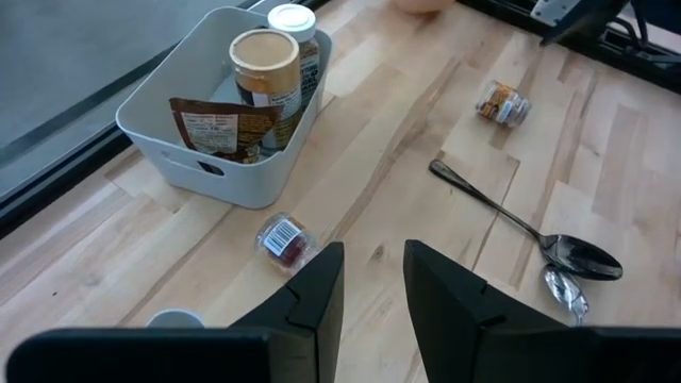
(1) How far is the white-capped bottle at column 293, row 20 from my fingertips? Give it in cm. No need to be exact. Tell me briefly.
Solution: I estimate 28 cm.
(2) How far is the small barcoded jar at column 284, row 239 from my fingertips? Give it in cm. No need to be exact. Tell me briefly.
Solution: I estimate 18 cm.
(3) How far is the white bin at column 176, row 160 from my fingertips? Give it in cm. No need to be exact. Tell me briefly.
Solution: I estimate 24 cm.
(4) How far is the brown packet at column 221, row 131 from my fingertips? Give it in cm. No need to be exact. Tell me briefly.
Solution: I estimate 21 cm.
(5) How far is the tan-lidded jar at column 263, row 62 from my fingertips? Give it in cm. No need to be exact. Tell me briefly.
Solution: I estimate 22 cm.
